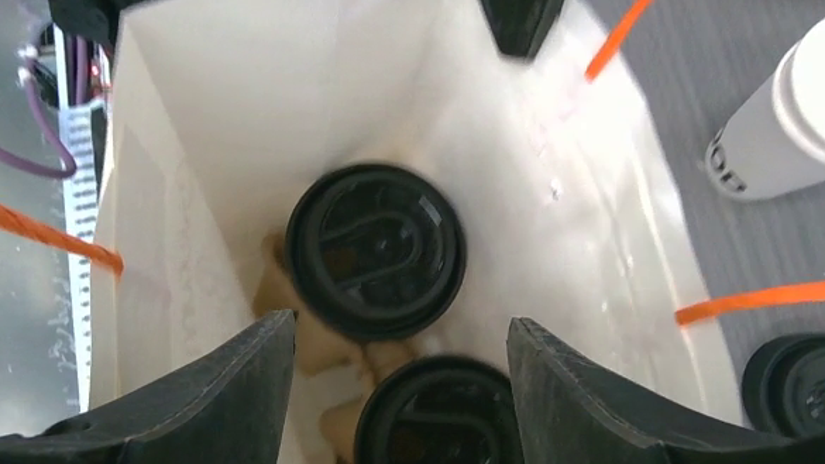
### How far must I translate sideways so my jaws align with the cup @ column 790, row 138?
Just about 0.22 metres to the right.

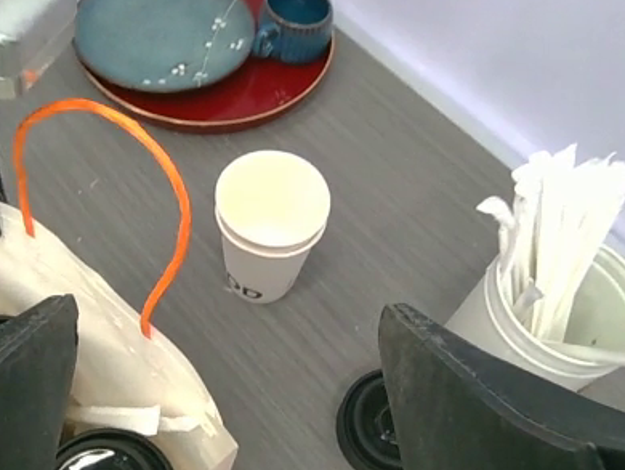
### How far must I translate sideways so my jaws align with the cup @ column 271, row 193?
Just about 0.03 metres to the right.

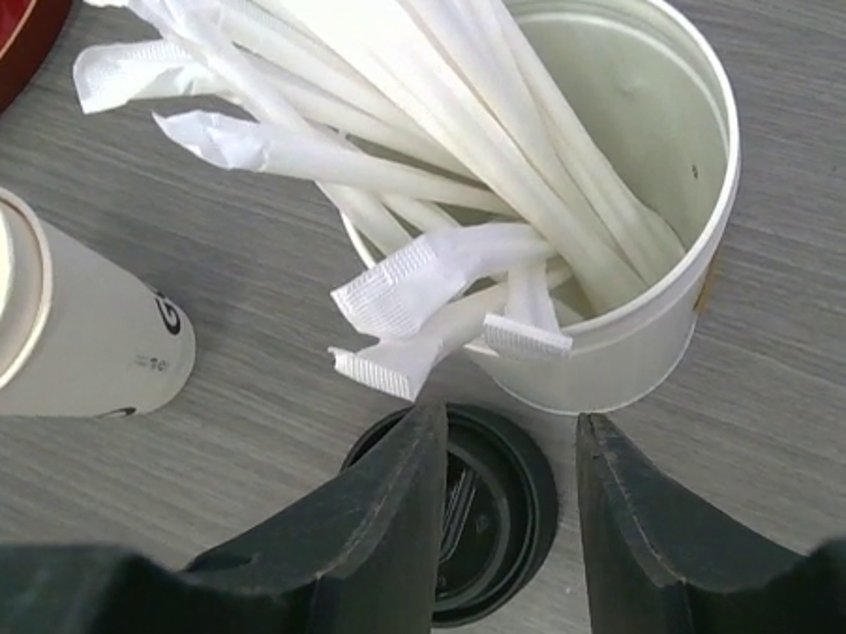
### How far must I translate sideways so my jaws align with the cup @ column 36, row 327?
Just about 0.16 metres to the left.

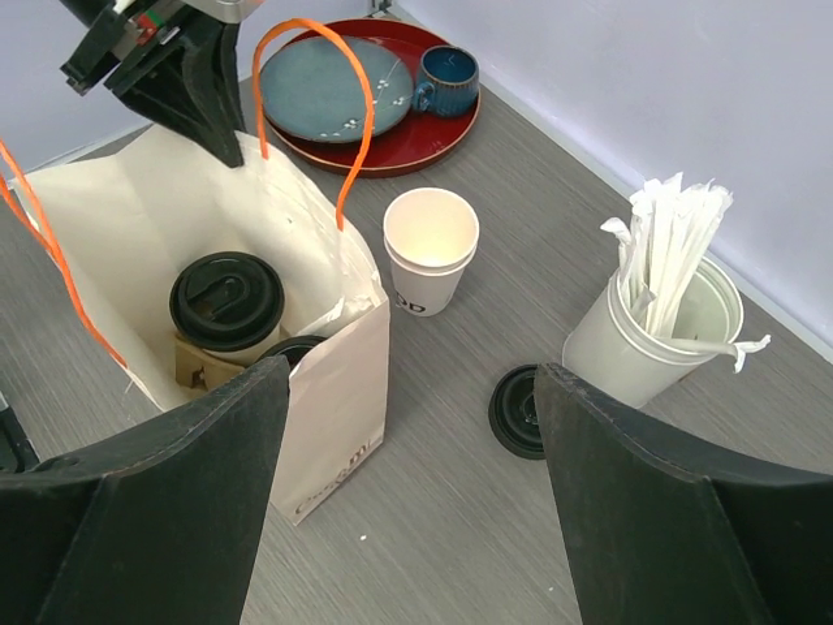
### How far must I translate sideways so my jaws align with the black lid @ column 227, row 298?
Just about 0.15 metres to the left.

